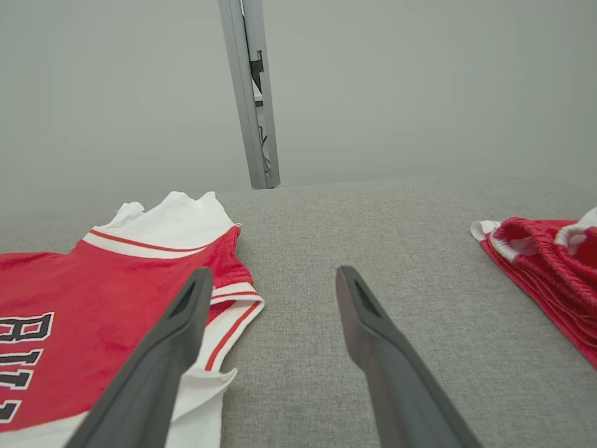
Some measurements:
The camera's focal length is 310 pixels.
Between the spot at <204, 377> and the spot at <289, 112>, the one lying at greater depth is the spot at <289, 112>.
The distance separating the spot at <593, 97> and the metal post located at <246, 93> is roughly 64.9 centimetres.
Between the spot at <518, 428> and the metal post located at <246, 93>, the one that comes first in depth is the spot at <518, 428>.
